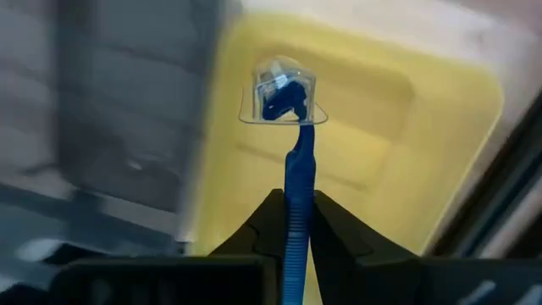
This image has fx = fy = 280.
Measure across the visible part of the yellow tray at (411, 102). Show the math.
Real span ≈ 19.4 cm
Edge pixels: (207, 130), (470, 166)
Apparent span = √((470 - 207)² + (166 - 130)²) = 265 px
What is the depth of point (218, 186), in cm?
21.8
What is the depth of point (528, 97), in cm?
17.9
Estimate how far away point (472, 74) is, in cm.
17.7
